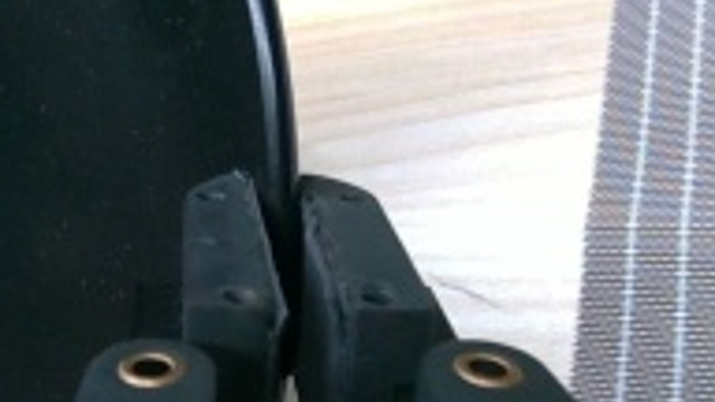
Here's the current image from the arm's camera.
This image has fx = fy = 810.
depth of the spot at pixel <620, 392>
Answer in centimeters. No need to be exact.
The spot at pixel <620, 392> lies at roughly 23 cm from the camera.

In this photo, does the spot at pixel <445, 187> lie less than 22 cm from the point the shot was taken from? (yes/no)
no

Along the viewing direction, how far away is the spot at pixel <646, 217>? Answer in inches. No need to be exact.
The range from the camera to the spot at pixel <646, 217> is 10 in.

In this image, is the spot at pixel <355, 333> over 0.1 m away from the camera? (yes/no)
no

